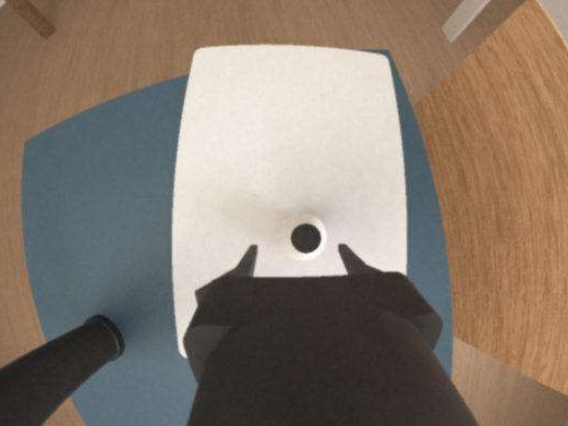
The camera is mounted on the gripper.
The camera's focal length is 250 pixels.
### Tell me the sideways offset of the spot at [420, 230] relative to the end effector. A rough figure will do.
right: 22cm

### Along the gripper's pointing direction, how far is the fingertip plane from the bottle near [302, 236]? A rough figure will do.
8cm

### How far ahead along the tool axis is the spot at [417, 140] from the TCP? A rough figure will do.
25cm

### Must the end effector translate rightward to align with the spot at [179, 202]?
no

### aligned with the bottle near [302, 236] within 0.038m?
yes

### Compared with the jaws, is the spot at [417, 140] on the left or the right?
right

